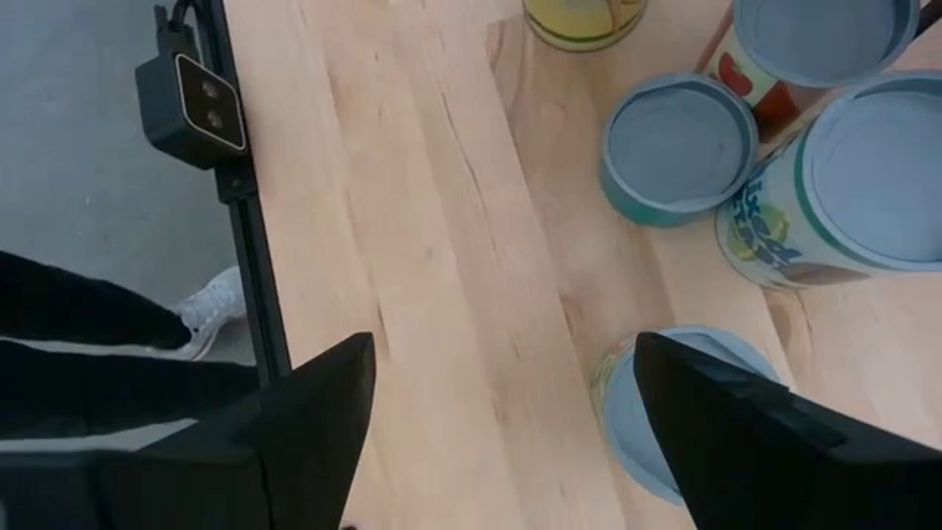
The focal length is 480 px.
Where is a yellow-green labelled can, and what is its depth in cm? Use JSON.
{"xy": [580, 24], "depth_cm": 24.3}
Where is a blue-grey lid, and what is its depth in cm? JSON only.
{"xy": [822, 43], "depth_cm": 18.8}
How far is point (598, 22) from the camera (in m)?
0.240
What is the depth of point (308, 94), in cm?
28.0
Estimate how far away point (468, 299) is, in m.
0.248
